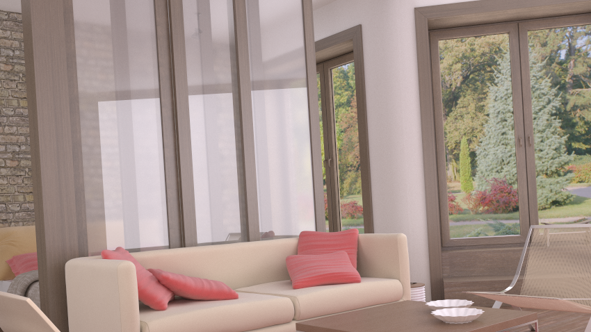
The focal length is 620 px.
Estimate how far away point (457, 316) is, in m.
2.91
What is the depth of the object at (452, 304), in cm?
321.0
